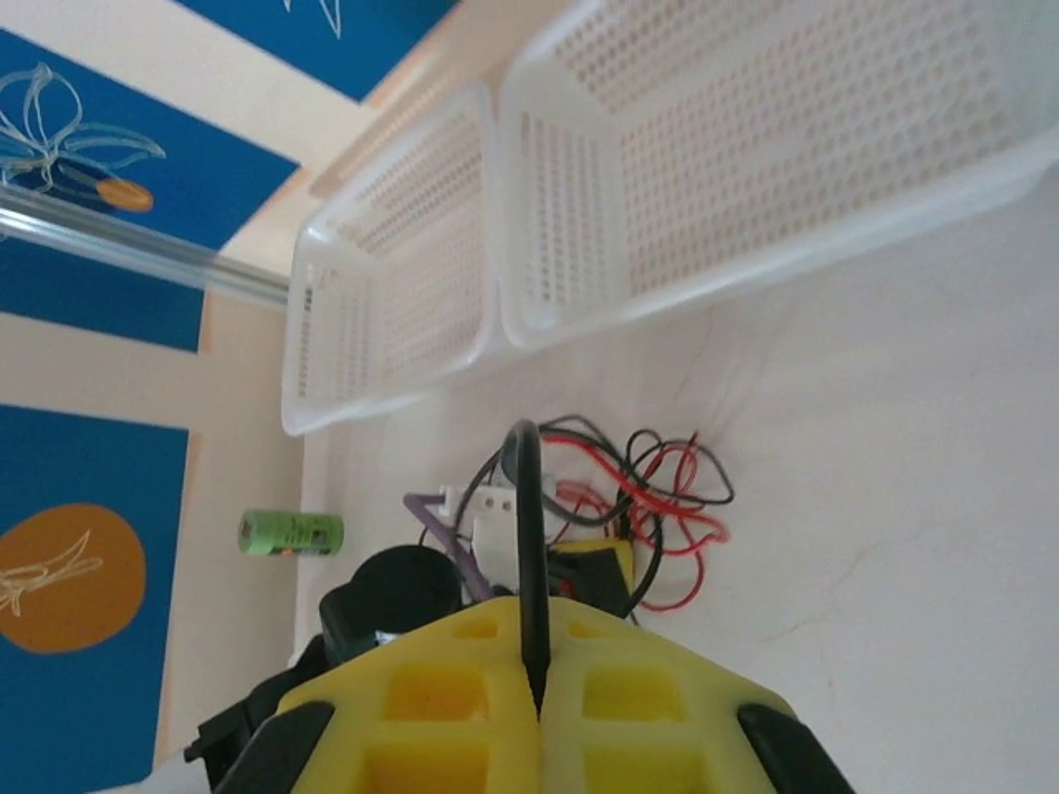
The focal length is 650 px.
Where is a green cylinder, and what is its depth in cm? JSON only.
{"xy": [267, 530], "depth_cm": 71.5}
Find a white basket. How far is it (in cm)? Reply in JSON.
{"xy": [704, 148], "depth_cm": 49.4}
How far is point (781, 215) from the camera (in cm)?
43.9
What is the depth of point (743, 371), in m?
0.445
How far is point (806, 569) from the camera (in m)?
0.392
